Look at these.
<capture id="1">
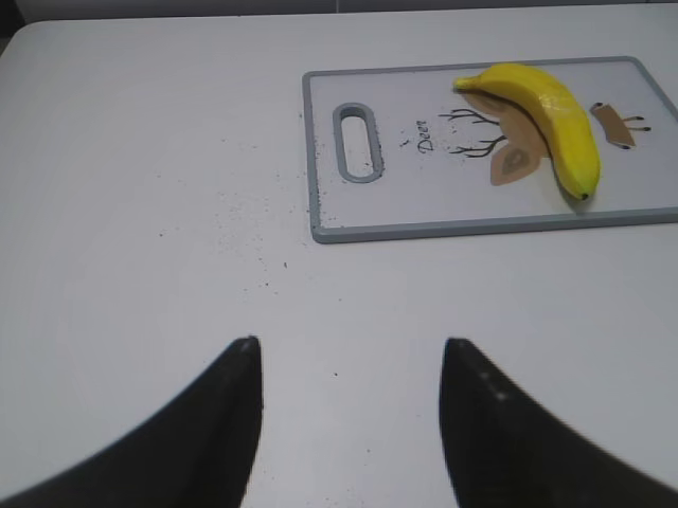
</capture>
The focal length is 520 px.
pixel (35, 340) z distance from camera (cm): 37.5
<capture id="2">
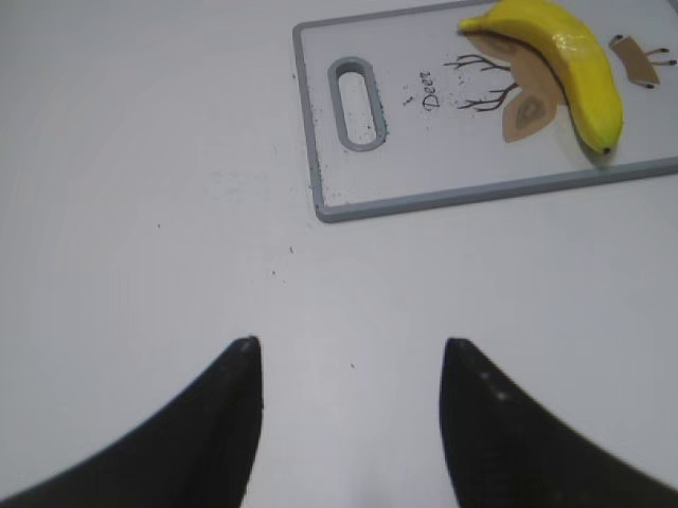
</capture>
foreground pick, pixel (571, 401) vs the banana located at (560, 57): pixel (571, 401)
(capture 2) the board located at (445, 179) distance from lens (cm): 40.4
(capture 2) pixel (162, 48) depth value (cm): 52.2
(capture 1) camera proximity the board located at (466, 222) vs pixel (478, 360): pixel (478, 360)
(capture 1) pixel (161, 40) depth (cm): 61.6
